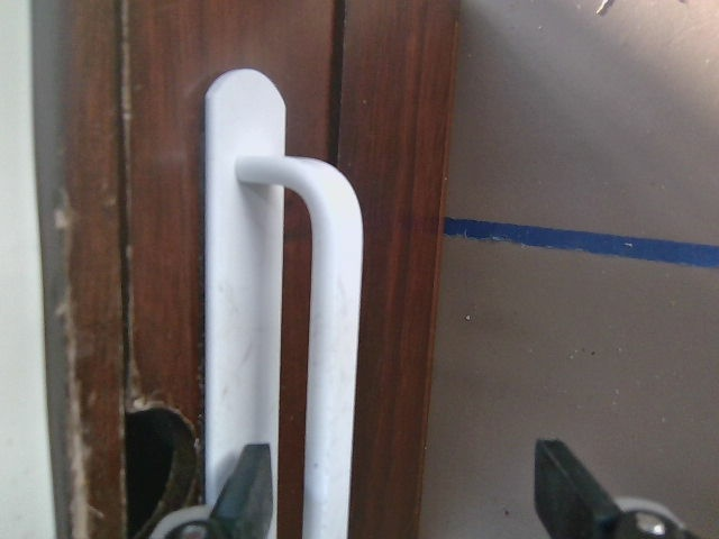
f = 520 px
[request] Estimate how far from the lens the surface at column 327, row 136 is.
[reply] 7 in
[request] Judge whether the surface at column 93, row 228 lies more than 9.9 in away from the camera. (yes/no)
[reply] no
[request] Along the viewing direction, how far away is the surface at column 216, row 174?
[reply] 5 in
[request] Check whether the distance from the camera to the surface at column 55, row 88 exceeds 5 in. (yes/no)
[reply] no
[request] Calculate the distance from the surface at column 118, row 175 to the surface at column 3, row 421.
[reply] 2 in
